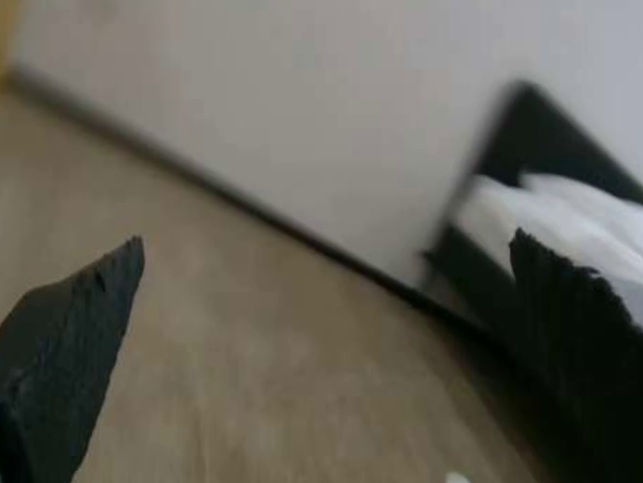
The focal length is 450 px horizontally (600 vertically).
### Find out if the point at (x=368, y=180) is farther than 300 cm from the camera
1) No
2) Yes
1

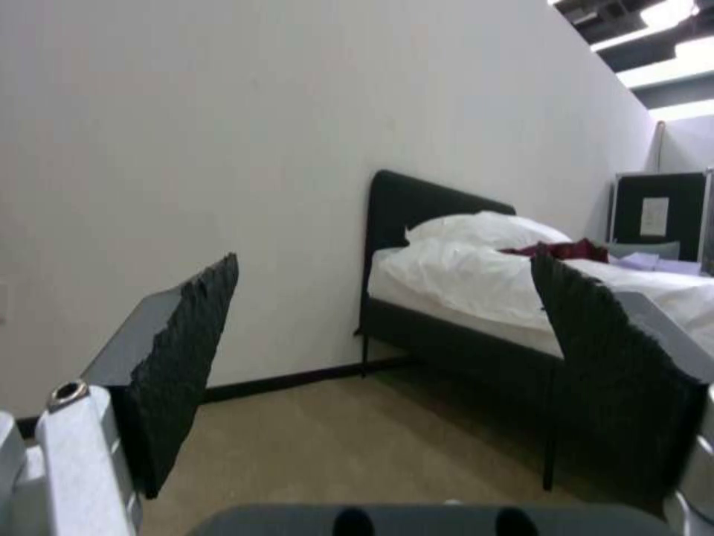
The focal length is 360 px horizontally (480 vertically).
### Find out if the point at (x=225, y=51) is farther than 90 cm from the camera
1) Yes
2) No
1

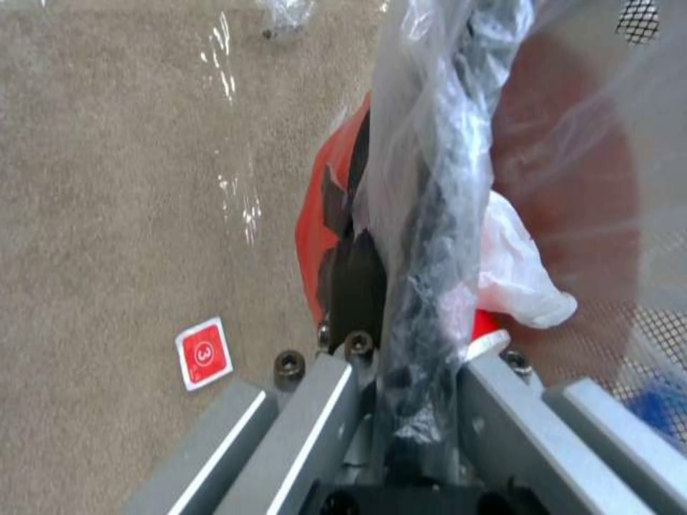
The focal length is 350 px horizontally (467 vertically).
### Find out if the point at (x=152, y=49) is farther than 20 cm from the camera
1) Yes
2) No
1

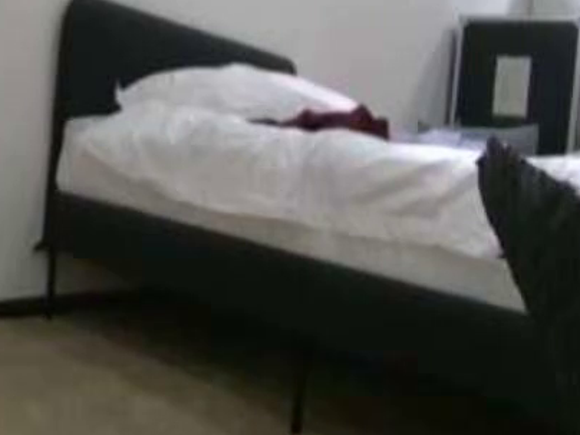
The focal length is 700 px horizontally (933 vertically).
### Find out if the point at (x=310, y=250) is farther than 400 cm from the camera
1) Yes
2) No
2

